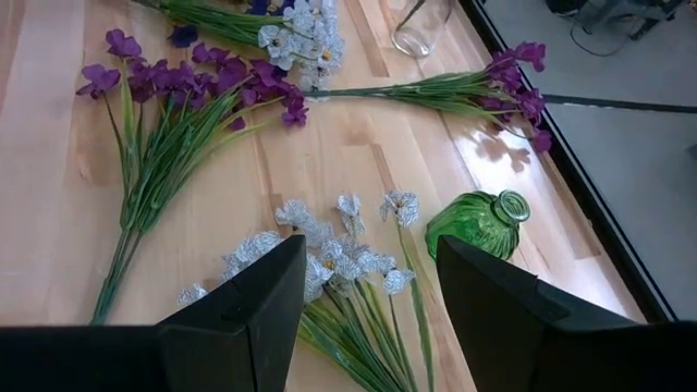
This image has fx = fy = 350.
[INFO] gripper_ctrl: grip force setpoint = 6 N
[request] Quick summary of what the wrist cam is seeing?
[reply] A black two-finger gripper over a wooden tabletop with bunches of purple and pale artificial flowers, a green glass vase and a clear glass container.
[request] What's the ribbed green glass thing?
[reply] A small vase or bottle
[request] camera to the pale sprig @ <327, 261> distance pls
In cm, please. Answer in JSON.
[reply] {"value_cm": 23.2}
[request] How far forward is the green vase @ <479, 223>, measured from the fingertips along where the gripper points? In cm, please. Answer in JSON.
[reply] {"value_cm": 15.2}
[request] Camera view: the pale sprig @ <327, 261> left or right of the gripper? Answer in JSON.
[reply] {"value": "left"}
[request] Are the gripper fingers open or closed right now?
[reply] Open
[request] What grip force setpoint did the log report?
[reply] 6 N
